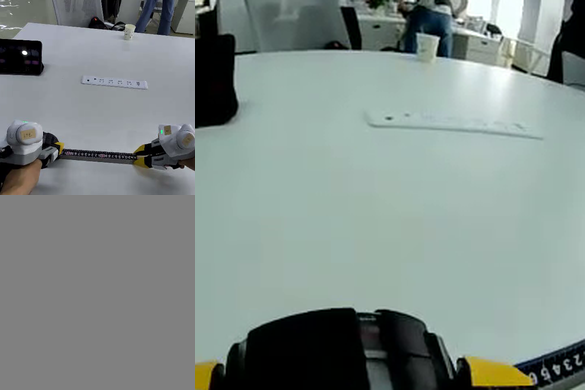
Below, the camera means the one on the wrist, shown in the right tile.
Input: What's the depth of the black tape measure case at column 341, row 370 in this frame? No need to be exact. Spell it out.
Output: Seven centimetres.
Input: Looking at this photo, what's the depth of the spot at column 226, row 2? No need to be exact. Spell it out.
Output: Three hundred six centimetres.
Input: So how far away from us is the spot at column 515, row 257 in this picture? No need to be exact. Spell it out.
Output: Twenty-four centimetres.
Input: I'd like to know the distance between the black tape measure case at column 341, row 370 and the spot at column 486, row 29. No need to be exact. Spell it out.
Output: Five hundred fifteen centimetres.
